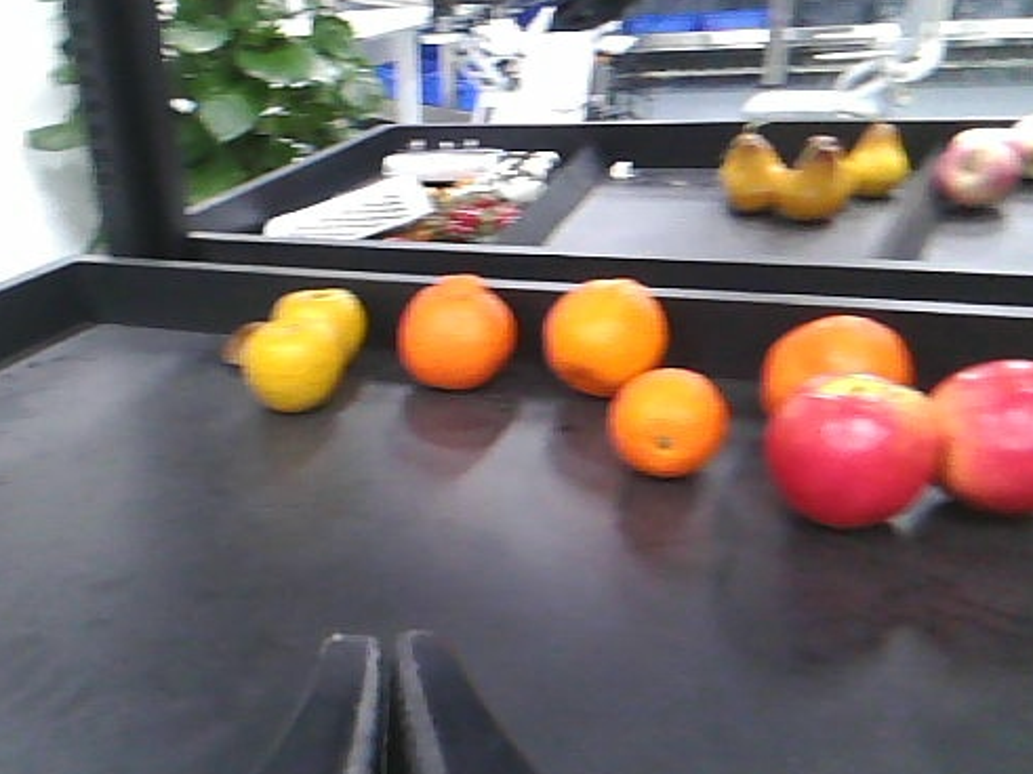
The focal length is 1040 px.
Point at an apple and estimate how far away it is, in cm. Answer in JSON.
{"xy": [994, 406], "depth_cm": 61.3}
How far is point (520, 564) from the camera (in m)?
0.642
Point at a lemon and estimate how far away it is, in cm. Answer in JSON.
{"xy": [291, 358], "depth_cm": 85.5}
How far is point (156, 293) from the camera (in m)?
1.108
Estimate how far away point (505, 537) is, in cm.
67.5
